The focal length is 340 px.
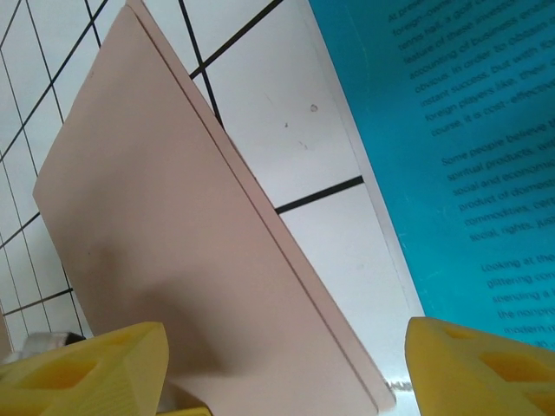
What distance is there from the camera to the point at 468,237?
13.5 cm

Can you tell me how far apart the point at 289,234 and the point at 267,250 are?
0.062 feet

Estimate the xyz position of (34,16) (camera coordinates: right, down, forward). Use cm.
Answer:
(-24.2, -19.4, 33.9)

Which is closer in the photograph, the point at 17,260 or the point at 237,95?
the point at 237,95

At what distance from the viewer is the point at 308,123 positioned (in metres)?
0.17

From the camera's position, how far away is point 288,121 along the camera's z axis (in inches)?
6.98

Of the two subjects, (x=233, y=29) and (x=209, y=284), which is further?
(x=209, y=284)

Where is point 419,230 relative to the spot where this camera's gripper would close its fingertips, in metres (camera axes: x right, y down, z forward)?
(0.059, -0.027, 0.053)

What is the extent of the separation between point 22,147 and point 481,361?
0.50 meters

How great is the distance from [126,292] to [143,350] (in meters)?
0.25

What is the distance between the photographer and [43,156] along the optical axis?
37.5 cm

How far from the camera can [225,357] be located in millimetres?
235

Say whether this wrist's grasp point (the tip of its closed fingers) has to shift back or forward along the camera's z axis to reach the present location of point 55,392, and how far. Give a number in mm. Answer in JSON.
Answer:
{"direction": "back", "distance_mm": 34}

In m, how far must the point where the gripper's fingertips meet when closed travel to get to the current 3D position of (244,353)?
0.14

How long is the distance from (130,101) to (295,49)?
5.95 inches

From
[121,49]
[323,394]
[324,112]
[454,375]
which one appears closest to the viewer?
[454,375]

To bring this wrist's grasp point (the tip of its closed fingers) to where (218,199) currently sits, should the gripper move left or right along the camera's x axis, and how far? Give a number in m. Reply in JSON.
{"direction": "left", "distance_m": 0.039}

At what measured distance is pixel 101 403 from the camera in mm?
62

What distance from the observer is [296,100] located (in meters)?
0.17

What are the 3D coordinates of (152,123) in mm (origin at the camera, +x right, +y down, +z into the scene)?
(-90, -64, 247)

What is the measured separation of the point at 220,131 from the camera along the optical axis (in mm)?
207

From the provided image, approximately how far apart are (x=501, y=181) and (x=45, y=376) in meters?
0.15

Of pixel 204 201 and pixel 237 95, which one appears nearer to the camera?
pixel 237 95

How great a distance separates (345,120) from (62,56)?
29.8 centimetres

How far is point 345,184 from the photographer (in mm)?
163

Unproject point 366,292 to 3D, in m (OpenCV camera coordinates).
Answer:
(0.043, 0.039, 0.165)

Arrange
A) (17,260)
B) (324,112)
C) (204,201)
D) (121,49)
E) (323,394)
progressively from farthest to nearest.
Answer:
(17,260) → (121,49) → (204,201) → (323,394) → (324,112)
